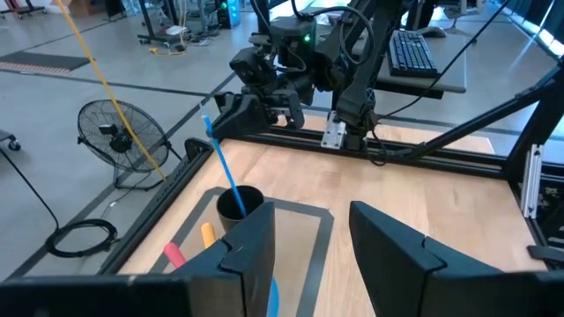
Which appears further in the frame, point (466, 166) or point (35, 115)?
point (35, 115)

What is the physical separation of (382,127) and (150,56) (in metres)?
4.064

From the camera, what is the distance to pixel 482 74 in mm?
3205

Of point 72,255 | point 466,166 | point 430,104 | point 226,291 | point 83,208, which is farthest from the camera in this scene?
point 430,104

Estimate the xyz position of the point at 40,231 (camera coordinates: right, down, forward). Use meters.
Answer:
(-1.427, 0.407, 1.650)

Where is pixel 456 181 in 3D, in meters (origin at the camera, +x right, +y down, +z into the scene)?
(0.401, 0.047, 0.661)

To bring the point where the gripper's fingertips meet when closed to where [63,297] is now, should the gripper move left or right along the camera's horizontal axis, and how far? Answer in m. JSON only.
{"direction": "left", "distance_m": 0.038}

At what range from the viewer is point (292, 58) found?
439 millimetres

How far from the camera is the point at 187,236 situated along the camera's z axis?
561 mm

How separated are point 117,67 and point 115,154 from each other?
2.453m

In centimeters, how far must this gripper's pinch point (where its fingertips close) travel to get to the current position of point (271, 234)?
2.4

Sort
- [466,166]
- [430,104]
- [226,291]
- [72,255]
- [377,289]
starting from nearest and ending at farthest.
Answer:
[226,291] < [377,289] < [466,166] < [72,255] < [430,104]

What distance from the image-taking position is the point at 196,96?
2.975m

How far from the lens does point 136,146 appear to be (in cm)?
178.9

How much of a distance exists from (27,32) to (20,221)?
527.2 cm

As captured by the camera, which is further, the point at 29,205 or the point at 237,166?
the point at 29,205

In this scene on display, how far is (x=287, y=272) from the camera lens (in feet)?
1.632

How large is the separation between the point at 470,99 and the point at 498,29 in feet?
9.182

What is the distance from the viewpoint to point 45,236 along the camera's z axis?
1.619m

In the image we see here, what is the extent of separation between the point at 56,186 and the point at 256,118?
2.187 m

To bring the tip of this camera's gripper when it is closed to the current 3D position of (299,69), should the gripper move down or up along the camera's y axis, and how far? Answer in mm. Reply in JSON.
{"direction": "up", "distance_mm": 166}

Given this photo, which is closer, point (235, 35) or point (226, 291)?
point (226, 291)

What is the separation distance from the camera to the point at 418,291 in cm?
6.2

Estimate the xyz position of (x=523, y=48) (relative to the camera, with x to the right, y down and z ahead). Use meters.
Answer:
(3.211, -1.513, 3.787)

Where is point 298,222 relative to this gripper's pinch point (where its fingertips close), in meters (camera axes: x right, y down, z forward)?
(0.018, 0.105, 0.472)

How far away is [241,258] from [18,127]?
350.3cm

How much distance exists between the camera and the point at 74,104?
291.3 centimetres
